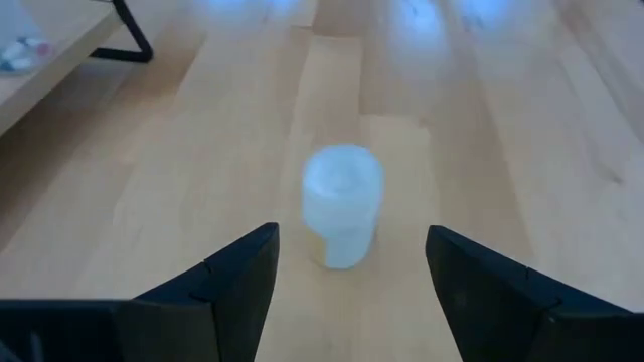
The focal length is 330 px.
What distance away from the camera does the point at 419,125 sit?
0.744ft

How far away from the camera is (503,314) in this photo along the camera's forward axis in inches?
2.59

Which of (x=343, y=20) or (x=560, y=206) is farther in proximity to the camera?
(x=343, y=20)

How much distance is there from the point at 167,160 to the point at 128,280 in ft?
0.258

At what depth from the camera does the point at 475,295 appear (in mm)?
76

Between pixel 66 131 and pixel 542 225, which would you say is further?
pixel 66 131

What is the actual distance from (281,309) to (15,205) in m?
0.171

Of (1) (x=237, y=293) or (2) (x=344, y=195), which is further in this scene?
(2) (x=344, y=195)

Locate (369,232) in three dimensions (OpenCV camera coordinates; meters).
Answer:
(0.021, 0.022, 0.150)

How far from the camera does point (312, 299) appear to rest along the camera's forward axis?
0.158 metres

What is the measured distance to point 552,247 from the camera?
173 millimetres

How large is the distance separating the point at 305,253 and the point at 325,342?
44 millimetres

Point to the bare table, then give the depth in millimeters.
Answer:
[483,120], 229 millimeters

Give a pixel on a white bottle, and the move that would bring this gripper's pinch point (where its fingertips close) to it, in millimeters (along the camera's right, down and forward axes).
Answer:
(342, 204), offset (-4, -11, 12)

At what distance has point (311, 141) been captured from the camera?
8.59 inches

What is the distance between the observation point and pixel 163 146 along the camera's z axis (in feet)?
0.710

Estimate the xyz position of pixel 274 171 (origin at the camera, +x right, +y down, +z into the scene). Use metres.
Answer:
(-0.032, -0.008, 0.203)

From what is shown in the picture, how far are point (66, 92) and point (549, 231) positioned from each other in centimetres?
34.6

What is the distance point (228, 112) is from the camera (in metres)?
0.235
